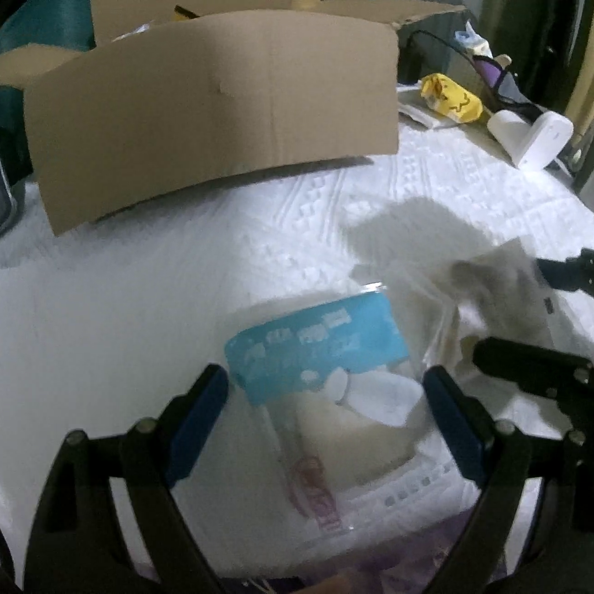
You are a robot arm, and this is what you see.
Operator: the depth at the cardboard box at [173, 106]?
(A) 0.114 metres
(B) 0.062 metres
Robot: A
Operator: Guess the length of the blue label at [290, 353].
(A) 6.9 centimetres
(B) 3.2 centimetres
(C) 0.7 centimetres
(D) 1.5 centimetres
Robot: A
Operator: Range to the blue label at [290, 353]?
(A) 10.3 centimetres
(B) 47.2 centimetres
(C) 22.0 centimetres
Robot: A
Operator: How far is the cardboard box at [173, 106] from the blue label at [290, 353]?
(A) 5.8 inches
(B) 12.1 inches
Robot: A
